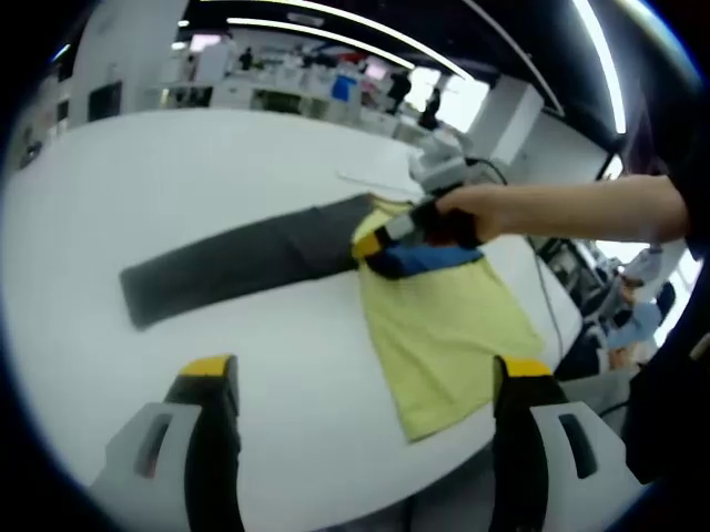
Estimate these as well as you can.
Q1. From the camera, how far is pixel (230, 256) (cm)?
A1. approximately 26.0 centimetres

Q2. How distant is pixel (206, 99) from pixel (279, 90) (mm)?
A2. approximately 2174 millimetres

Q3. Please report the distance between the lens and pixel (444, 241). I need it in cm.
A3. approximately 29.4 centimetres

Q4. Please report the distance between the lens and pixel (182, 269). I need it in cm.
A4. approximately 21.7 centimetres

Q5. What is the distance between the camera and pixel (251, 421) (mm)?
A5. approximately 147 millimetres

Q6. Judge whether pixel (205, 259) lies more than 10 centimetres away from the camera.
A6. yes

